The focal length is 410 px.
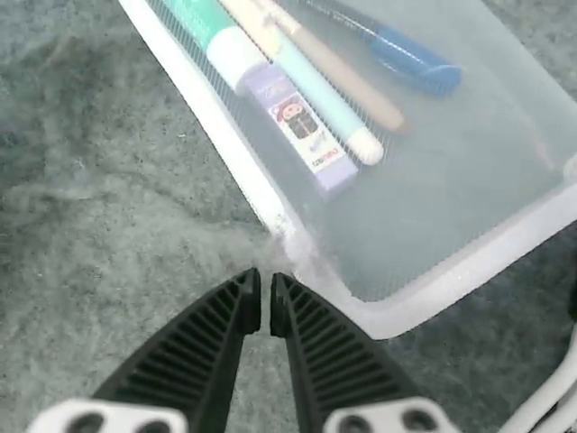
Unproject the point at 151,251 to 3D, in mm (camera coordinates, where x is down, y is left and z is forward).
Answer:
(14, 61, 171)

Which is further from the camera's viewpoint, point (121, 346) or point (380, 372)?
point (121, 346)

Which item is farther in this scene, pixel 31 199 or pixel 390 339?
pixel 31 199

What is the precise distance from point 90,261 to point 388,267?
123 millimetres

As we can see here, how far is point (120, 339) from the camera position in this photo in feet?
0.529

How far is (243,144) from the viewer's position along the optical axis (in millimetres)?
171

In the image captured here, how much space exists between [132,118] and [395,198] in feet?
0.410

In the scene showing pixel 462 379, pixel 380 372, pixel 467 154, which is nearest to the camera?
pixel 380 372

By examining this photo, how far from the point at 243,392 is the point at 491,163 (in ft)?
0.456

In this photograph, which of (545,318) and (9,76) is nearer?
(545,318)

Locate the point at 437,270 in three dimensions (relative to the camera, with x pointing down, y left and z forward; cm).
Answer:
(2.0, -5.4, 15.7)

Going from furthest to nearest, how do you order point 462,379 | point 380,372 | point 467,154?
1. point 467,154
2. point 462,379
3. point 380,372

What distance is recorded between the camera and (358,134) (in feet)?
0.581

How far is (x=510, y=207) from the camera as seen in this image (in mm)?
170

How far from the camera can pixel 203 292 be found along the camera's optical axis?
16.5cm

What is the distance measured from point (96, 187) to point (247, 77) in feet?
0.271

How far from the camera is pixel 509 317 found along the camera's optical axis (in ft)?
0.518

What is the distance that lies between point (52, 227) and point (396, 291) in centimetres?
14.7

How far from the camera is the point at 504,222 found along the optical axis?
16.5cm

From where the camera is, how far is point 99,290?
0.167 meters

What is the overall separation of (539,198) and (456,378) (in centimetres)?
8.0

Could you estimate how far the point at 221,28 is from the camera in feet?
0.594

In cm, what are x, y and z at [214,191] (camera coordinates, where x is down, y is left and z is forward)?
(-1.1, 3.6, 17.7)
